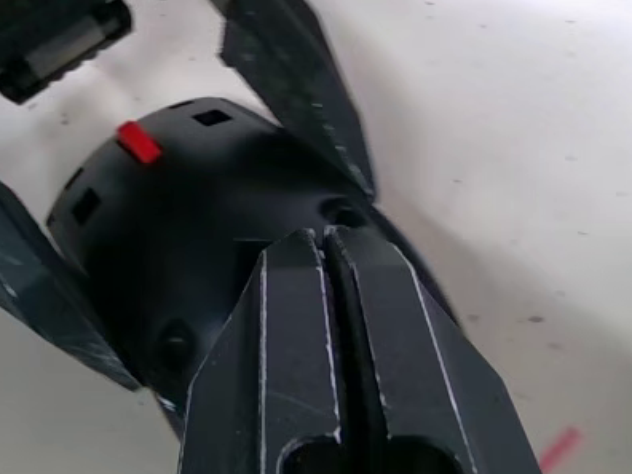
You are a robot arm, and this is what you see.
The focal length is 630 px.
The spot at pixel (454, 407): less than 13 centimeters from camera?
Yes
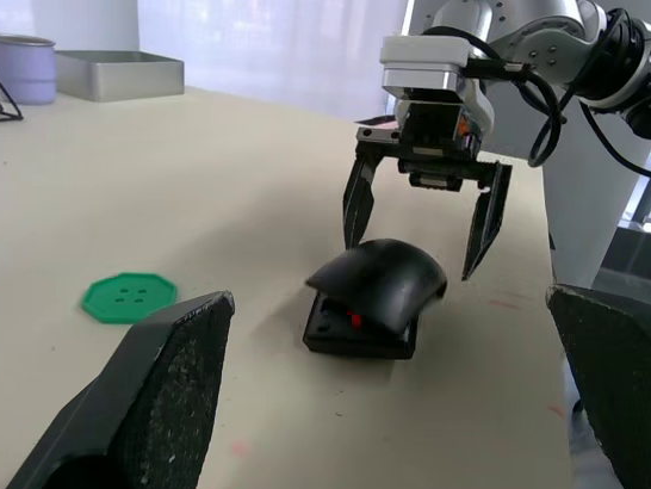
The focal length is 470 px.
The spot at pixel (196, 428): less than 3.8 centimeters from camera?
No
